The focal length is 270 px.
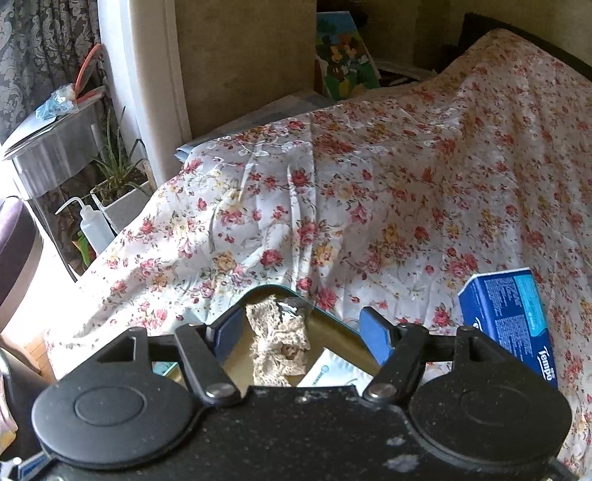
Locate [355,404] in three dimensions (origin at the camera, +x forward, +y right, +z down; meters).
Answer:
(0.053, 0.011, 0.035)

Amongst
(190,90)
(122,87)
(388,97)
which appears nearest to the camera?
(190,90)

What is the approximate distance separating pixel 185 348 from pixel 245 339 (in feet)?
0.72

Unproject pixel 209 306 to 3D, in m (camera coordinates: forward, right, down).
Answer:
(0.307, -0.111, 0.074)

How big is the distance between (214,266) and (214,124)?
0.838ft

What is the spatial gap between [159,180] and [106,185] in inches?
7.38

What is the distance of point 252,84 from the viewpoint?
441mm

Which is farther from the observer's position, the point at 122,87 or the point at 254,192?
the point at 122,87

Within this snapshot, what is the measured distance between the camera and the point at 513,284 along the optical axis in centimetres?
24.1

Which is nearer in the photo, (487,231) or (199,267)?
(199,267)

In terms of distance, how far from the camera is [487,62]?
50.7 cm

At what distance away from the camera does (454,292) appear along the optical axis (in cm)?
30.6

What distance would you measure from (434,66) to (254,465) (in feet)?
3.91

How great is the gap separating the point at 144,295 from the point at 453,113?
626 mm

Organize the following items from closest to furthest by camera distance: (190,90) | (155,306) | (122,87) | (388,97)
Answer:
(155,306)
(190,90)
(122,87)
(388,97)

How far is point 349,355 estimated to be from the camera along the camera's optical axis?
26.6cm

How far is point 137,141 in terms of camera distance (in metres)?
0.46

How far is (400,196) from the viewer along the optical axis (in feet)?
1.12

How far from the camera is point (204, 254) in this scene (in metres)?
0.32

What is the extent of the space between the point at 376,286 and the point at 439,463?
0.960 ft

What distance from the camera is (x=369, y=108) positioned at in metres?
0.46

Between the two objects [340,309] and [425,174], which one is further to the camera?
[425,174]

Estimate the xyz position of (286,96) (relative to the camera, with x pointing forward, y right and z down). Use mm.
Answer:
(503, -34, -297)
